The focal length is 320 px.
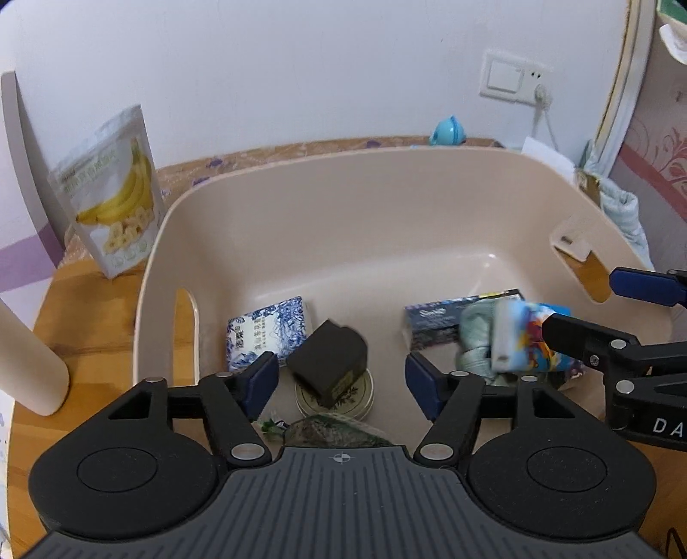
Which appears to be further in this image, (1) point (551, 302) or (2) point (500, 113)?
(2) point (500, 113)

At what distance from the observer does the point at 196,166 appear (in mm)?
438

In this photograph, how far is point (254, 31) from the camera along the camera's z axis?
12.88 inches

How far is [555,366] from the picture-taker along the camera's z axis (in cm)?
17.1

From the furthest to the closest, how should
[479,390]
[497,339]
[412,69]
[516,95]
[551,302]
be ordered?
[516,95] > [412,69] > [551,302] > [497,339] > [479,390]

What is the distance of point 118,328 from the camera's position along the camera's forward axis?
25.0 centimetres

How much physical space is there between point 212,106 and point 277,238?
0.311 m

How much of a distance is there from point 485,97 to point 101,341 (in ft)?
2.155

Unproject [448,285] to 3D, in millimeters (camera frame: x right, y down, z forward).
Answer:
(96, 3, 281)

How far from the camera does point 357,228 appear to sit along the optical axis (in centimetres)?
25.0

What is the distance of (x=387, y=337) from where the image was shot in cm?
24.9

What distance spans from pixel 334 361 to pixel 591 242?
8.38 inches

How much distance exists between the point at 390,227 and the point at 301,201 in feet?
0.254

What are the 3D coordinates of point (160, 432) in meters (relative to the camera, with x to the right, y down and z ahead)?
(-0.043, 0.036, 0.061)

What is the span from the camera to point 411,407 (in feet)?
0.698

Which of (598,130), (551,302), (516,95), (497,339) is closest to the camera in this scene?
(497,339)

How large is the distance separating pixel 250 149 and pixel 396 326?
374 millimetres

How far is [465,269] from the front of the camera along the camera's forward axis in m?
0.291

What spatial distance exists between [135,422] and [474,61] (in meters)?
0.592

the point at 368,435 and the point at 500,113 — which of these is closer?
the point at 368,435

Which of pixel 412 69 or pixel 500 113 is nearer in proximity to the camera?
pixel 412 69

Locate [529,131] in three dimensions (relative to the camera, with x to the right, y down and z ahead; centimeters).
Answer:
(38.2, -30.6, 52.1)

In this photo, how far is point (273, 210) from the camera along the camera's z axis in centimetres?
22.1
